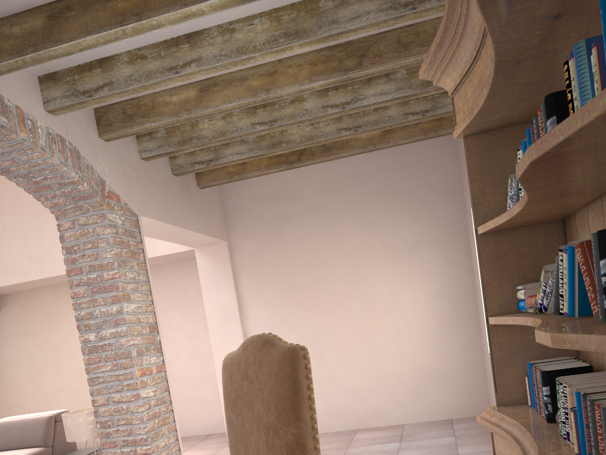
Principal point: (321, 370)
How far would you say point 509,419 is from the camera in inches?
61.6

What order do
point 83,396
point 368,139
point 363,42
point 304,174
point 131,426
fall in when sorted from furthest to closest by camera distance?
point 83,396, point 304,174, point 368,139, point 131,426, point 363,42

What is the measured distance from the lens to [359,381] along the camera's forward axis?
19.1 feet

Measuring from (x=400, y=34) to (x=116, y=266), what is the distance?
234 centimetres

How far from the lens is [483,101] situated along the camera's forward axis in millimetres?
1388

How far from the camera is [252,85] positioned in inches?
135

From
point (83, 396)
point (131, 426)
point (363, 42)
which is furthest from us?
point (83, 396)

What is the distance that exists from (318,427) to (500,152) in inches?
179

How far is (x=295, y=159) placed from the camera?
5.02m

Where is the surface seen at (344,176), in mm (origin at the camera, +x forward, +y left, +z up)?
(5580, -245, 2024)

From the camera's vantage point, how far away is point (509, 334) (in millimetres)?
1708

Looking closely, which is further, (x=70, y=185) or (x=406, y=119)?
(x=406, y=119)

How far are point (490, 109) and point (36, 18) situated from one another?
2298 millimetres

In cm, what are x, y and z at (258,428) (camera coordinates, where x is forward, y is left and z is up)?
(185, 22, -20)

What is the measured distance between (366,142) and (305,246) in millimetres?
1287

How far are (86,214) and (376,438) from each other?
127 inches

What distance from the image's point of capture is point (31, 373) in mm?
7397

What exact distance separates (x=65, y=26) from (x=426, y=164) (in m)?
3.71

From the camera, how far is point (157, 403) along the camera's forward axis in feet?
13.0

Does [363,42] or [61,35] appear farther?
[363,42]

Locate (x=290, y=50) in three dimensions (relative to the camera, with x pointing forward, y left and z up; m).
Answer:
(2.89, 0.17, 1.73)

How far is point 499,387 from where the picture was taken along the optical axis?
1.74 meters
